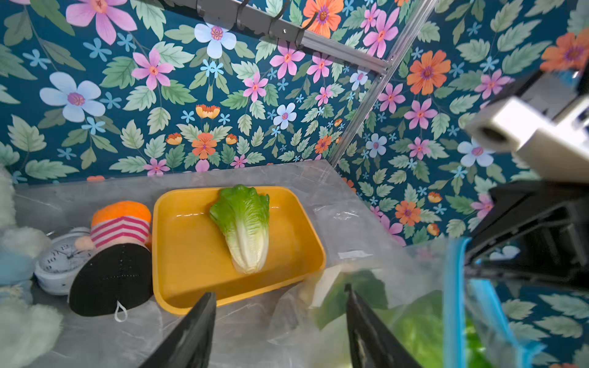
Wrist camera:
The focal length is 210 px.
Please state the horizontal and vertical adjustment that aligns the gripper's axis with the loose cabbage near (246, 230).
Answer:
8.3 cm left, 19.1 cm down
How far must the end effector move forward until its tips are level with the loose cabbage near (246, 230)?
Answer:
29.0 cm
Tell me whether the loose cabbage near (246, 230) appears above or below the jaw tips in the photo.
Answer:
above
